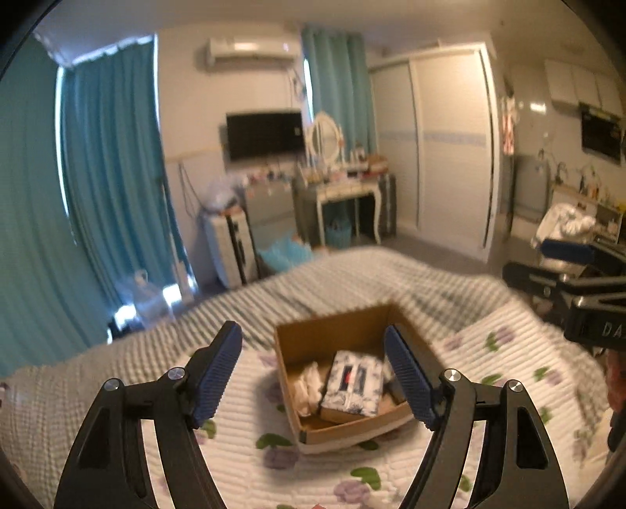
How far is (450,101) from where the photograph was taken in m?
1.546

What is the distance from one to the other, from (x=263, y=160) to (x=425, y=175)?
1603 millimetres

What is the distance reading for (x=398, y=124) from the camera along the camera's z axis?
2175 mm

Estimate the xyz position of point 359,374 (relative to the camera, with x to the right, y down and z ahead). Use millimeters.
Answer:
(75, 169, 338)

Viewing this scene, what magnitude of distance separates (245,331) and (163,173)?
5.877 feet

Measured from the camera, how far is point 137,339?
441 mm

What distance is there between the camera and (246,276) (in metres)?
1.862

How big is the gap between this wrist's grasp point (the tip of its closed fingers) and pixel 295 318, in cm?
41.6

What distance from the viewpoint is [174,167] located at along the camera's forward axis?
1.626 m

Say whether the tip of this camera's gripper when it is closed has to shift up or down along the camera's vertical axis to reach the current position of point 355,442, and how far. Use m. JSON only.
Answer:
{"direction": "down", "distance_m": 0.210}

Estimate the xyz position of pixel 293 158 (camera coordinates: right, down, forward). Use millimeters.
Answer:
(-162, -992, 2137)

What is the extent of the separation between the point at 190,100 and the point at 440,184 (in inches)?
95.05

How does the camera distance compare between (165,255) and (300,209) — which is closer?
(165,255)

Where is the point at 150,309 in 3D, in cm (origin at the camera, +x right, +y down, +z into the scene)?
(-105.0, 30.1, 131.0)

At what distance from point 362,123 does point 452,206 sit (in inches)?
52.75

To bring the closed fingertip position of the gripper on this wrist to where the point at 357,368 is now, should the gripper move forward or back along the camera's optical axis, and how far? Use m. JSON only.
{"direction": "forward", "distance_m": 0.217}

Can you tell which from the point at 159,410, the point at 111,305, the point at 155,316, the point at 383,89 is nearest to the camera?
the point at 159,410

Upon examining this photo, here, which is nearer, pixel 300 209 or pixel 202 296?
pixel 202 296

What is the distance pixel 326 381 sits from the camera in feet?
1.209

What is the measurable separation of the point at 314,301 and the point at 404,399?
0.325 m

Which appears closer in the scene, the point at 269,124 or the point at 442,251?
the point at 269,124

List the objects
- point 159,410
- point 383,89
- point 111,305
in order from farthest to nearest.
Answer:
point 383,89
point 111,305
point 159,410

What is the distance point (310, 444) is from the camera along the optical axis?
229 millimetres

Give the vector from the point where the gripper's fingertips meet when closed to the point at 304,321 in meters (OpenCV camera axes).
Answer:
(-0.010, 0.057, 0.244)

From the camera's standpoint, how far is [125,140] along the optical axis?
1315mm

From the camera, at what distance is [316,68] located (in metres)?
1.852

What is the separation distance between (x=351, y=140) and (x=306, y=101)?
651 millimetres
